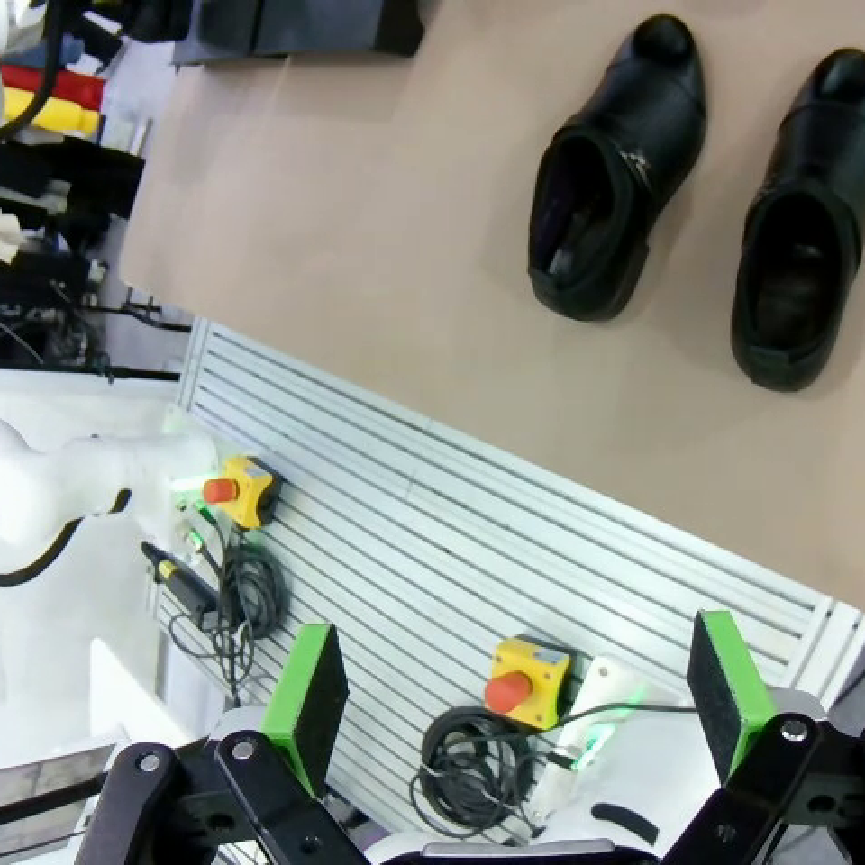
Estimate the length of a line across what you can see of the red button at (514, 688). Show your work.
Real span ≈ 4.7 cm
Opposite edges: (487, 702), (529, 681)
Apparent span = √((529 - 487)² + (702 - 681)²) = 47 px
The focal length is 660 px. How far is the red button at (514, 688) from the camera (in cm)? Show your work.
Depth = focal length × real span / apparent span = 660 × 4.7 / 47 = 66.0 cm
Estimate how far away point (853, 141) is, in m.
0.367
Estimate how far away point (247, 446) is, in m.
0.943
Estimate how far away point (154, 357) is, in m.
2.349
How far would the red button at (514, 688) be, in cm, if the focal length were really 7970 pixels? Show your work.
Depth = focal length × real span / apparent span = 7970 × 4.7 / 47 = 797.0 cm
